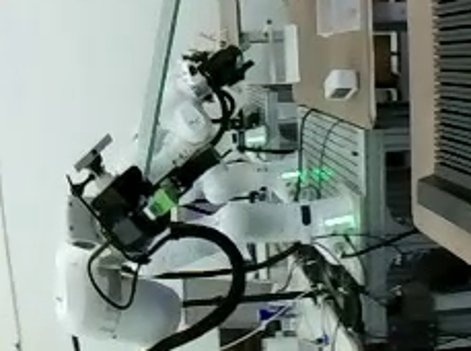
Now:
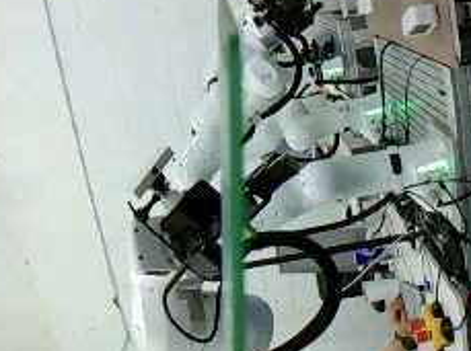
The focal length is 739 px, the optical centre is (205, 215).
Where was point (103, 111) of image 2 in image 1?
[28, 156]
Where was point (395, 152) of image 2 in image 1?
[306, 205]
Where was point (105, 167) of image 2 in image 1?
[23, 211]
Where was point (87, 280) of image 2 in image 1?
out of view
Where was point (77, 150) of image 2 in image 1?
out of view
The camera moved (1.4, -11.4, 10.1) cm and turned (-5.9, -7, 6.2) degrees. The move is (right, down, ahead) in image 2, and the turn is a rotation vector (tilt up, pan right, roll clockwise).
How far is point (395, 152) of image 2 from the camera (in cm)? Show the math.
Same point in image 1: (306, 205)
Lens distortion: too large to triangulate
Depth by eye ≈ 187.4 cm
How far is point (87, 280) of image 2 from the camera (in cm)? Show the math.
Same point in image 1: out of view, so can't triangulate
Depth by eye ≈ 514.5 cm
